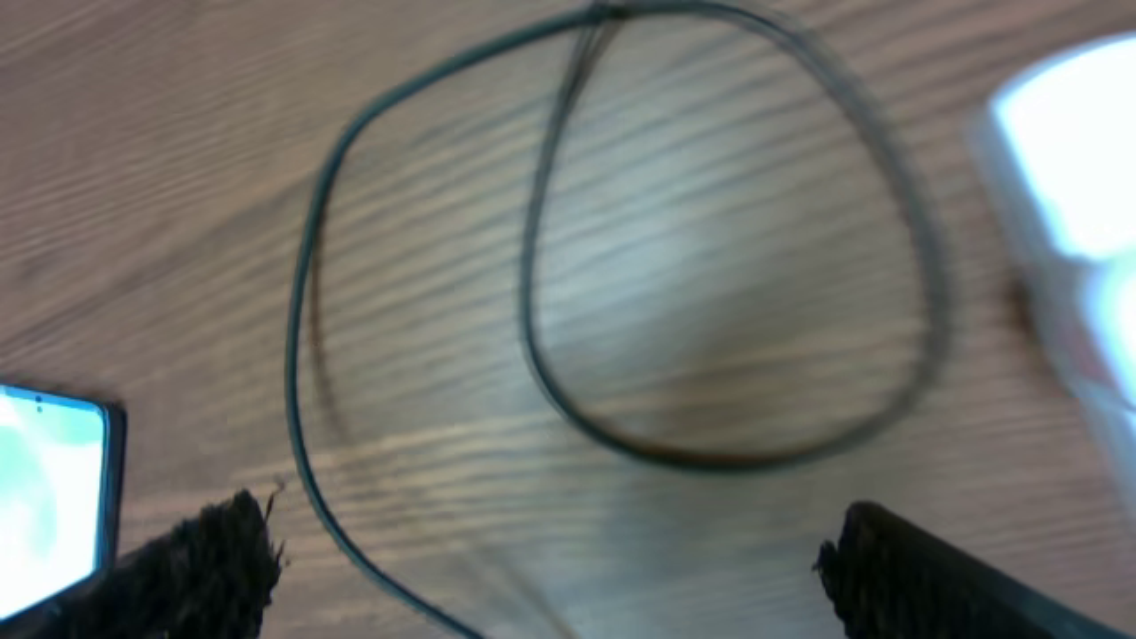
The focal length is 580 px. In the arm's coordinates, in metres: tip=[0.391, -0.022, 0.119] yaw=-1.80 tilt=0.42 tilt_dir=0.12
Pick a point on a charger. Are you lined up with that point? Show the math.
Charger: pixel (712, 460)
Going straight down, the gripper lands at: (614, 394)
Gap right in the picture ≈ 0.038 m
Gap up in the picture ≈ -0.025 m
Picture right, in the arm's axes = (cos(yaw), sin(yaw)) = (cos(-1.80), sin(-1.80)) = (-0.227, -0.974)
Picture up, in the arm's axes = (-sin(yaw), cos(yaw)) = (0.974, -0.227)
Move = gap right × picture right + gap up × picture up = 0.038 × (-0.227, -0.974) + (-0.025) × (0.974, -0.227) = (-0.033, -0.031) m
New position = tip + move = (0.391, -0.022) + (-0.033, -0.031) = (0.358, -0.053) m
Length of the move = √((-0.033)² + (-0.031)²) = 0.045 m
Lined up (within 0.02 m)? 0.045 ≥ 0.02, so no
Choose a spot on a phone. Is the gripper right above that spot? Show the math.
Phone: pixel (52, 489)
Going straight down, the gripper lands at: (614, 394)
Gap right in the picture ≈ -0.256 m
Gap up in the picture ≈ -0.052 m
Picture right, in the arm's axes = (cos(yaw), sin(yaw)) = (cos(-1.80), sin(-1.80)) = (-0.227, -0.974)
Picture up, in the arm's axes = (-sin(yaw), cos(yaw)) = (0.974, -0.227)
Move = gap right × picture right + gap up × picture up = -0.256 × (-0.227, -0.974) + (-0.052) × (0.974, -0.227) = (0.007, 0.261) m
New position = tip + move = (0.391, -0.022) + (0.007, 0.261) = (0.398, 0.239) m
Length of the move = √(0.007² + 0.261²) = 0.261 m
Lined up (within 0.02 m)? 0.261 ≥ 0.02, so no
